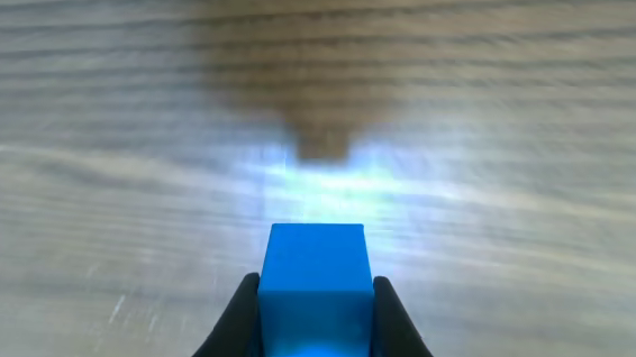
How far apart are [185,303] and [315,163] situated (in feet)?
0.325

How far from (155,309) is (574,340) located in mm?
210

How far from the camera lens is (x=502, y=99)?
132 mm

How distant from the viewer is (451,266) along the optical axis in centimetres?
16.4

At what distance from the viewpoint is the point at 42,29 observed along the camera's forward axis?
127 mm

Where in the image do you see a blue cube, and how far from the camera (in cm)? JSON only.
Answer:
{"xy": [316, 275], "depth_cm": 8.4}

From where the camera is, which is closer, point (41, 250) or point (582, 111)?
point (582, 111)

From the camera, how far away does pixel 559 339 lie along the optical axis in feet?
0.595

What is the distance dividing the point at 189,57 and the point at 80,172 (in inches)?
2.73

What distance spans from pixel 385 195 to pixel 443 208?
0.080ft

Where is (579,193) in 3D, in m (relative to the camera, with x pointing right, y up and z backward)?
(0.106, -0.006, -0.147)

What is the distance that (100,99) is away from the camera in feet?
0.451

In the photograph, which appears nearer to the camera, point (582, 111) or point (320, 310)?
point (320, 310)

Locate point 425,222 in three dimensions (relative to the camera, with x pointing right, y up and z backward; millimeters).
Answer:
(45, -19, -154)

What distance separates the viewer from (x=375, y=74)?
0.130m

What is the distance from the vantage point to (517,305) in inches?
6.78

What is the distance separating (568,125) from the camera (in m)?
0.135

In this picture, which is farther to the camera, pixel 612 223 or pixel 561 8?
pixel 612 223
